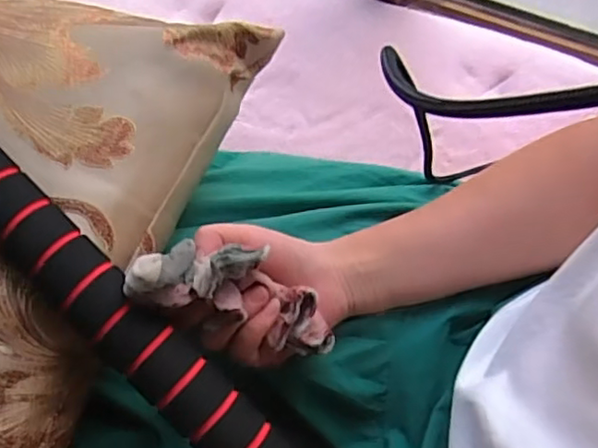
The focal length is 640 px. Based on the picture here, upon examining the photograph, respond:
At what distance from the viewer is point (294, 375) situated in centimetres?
40.9

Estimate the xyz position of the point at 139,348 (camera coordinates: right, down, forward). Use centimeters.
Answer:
(-8.8, 6.9, 33.9)

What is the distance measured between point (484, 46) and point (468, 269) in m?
0.329

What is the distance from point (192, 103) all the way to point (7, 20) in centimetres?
14.8

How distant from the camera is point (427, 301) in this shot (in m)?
0.421

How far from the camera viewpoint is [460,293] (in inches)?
16.60

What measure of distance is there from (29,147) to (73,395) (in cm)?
15.6

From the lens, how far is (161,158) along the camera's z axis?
41.0cm

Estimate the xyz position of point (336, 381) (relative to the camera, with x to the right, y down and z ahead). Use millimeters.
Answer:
(23, 102, 413)

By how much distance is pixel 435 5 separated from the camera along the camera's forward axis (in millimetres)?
712

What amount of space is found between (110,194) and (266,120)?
0.879ft

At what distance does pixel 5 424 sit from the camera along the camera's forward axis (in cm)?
34.1

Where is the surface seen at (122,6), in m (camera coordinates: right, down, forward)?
(-0.186, -0.227, 0.663)

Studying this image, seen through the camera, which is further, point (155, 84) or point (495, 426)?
point (155, 84)

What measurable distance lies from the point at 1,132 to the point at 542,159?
0.335 meters

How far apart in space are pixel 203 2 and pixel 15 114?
1.108 ft

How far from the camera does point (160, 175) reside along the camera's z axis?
407 millimetres

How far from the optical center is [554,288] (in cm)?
34.9

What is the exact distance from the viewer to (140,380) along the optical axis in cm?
34.3

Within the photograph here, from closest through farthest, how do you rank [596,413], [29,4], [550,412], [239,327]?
[596,413], [550,412], [239,327], [29,4]

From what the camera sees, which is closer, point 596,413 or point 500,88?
point 596,413

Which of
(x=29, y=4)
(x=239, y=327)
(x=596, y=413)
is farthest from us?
(x=29, y=4)

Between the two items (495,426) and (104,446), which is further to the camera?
(104,446)
